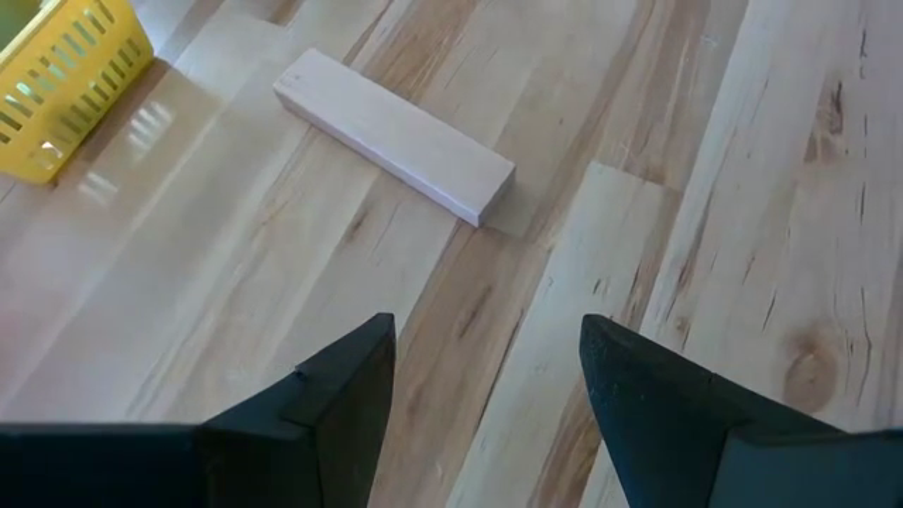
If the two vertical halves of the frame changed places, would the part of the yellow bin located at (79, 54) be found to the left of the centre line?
no

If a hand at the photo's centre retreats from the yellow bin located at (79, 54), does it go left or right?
right

